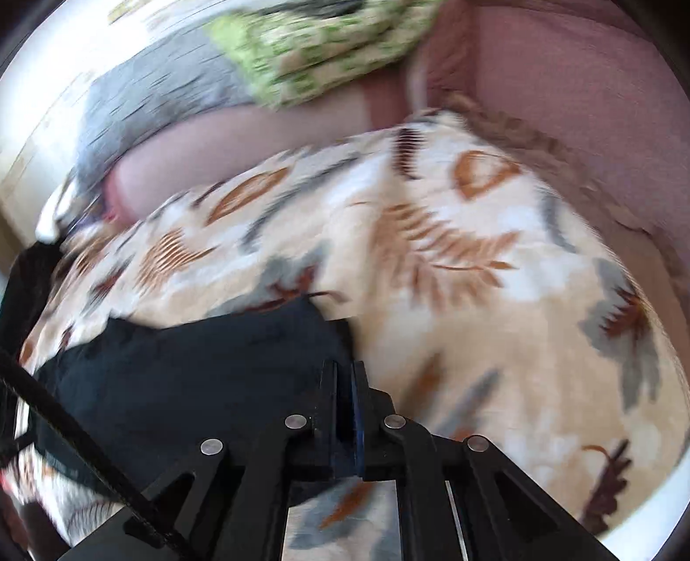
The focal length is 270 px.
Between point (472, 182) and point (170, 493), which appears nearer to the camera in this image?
point (170, 493)

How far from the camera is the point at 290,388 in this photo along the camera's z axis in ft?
0.558

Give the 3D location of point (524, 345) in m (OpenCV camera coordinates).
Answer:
(0.133, 0.046, 0.163)

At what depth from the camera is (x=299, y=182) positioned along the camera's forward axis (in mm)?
391

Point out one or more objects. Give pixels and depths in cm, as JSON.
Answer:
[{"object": "pants", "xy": [189, 381], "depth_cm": 18.6}]

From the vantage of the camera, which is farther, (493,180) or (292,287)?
(493,180)

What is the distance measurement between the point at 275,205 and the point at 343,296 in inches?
8.18

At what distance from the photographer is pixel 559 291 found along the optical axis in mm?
185

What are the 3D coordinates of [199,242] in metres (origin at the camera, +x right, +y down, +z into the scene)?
(-0.209, -0.058, 0.347)

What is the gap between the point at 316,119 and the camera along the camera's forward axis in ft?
1.608

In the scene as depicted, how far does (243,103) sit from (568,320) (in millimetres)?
627

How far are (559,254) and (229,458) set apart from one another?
30.4 cm

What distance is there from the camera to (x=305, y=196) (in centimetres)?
35.2

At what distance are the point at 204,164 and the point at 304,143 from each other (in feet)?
0.753

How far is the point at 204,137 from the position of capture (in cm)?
47.2

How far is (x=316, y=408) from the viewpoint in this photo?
8.3 centimetres

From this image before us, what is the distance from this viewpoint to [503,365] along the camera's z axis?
0.158 meters

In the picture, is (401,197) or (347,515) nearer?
(347,515)
